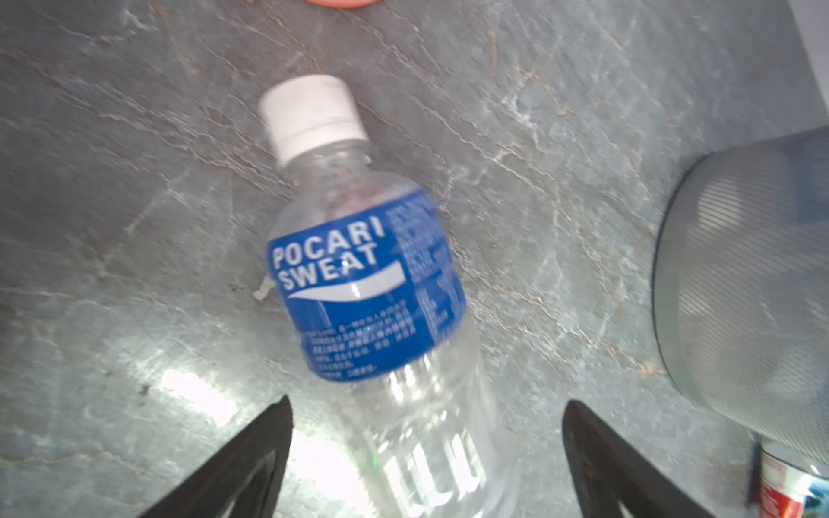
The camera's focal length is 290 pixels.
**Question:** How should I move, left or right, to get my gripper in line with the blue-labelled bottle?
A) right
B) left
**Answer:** B) left

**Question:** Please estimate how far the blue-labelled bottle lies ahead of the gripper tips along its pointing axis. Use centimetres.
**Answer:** 1.1 cm

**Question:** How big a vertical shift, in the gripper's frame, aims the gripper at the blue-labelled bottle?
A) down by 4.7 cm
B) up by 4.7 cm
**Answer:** B) up by 4.7 cm

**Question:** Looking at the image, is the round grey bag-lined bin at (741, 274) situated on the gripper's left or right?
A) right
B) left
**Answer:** A) right

